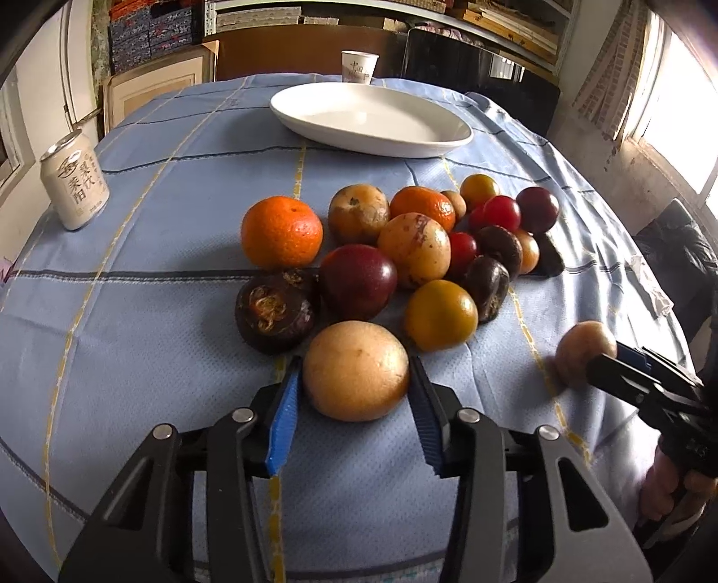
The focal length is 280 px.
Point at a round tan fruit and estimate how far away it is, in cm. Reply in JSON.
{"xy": [355, 371], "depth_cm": 10.2}
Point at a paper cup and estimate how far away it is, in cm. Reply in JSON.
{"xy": [357, 65], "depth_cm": 38.4}
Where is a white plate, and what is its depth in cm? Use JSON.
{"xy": [350, 116], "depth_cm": 32.1}
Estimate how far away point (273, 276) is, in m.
0.14
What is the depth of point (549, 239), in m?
0.18
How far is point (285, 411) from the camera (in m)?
0.09
